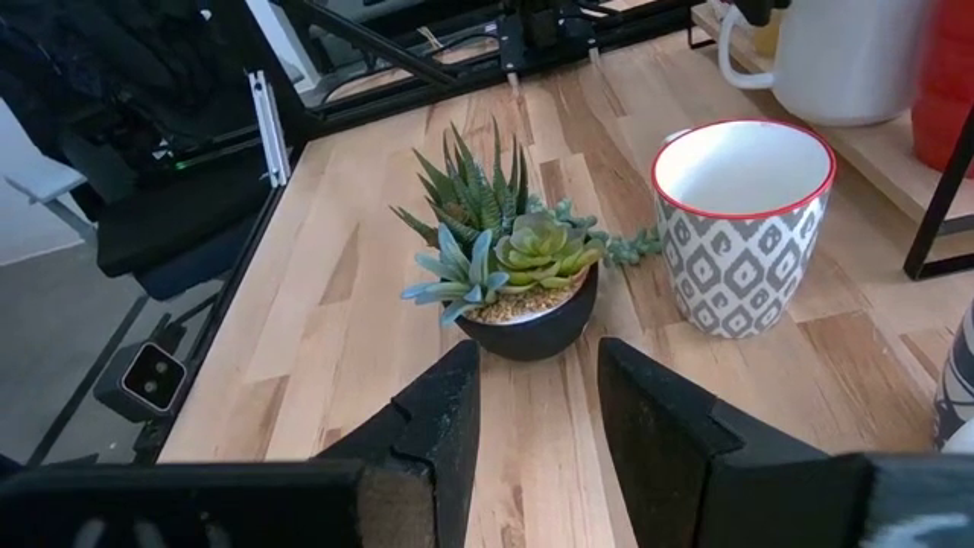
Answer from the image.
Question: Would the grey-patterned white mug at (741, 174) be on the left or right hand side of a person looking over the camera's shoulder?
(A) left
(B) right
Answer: B

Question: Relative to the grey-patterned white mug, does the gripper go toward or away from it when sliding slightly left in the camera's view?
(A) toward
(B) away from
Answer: B

